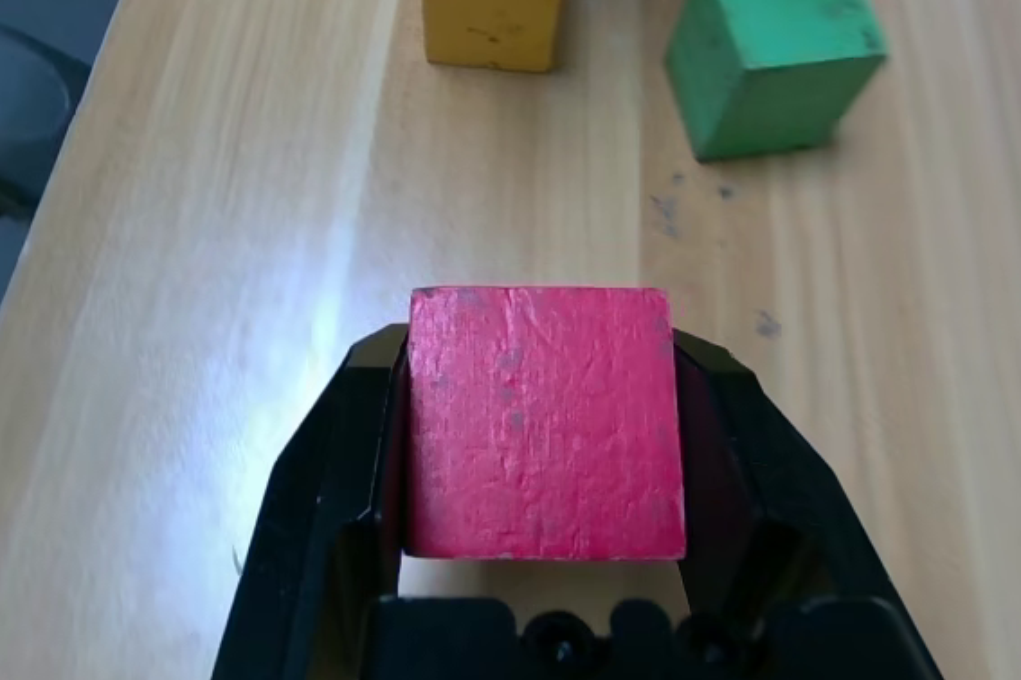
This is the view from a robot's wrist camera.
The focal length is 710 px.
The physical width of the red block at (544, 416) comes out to 0.04 m.
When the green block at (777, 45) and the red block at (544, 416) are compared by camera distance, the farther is the green block.
